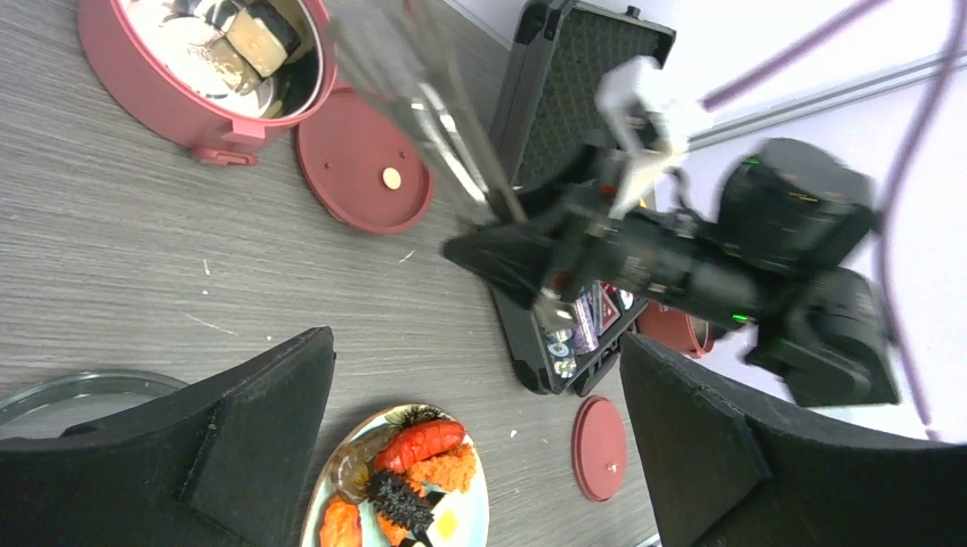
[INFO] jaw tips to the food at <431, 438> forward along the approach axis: 8.3 cm
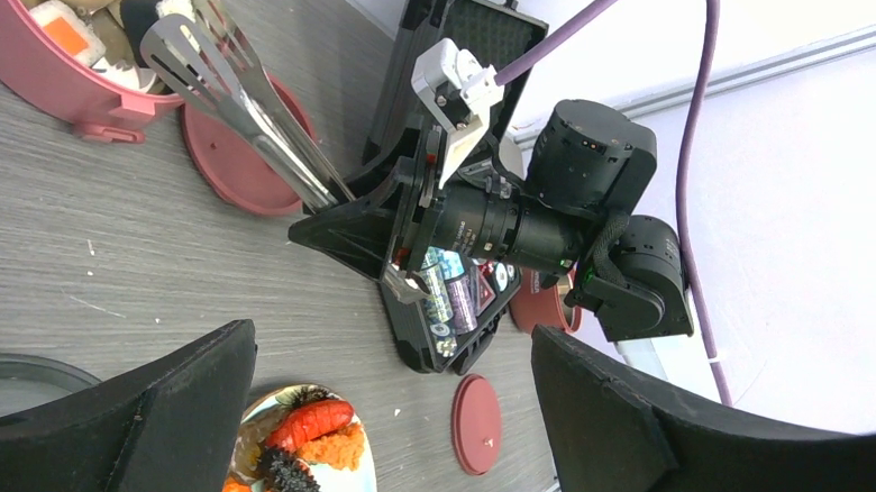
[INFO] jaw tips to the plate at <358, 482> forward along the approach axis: 6.3 cm
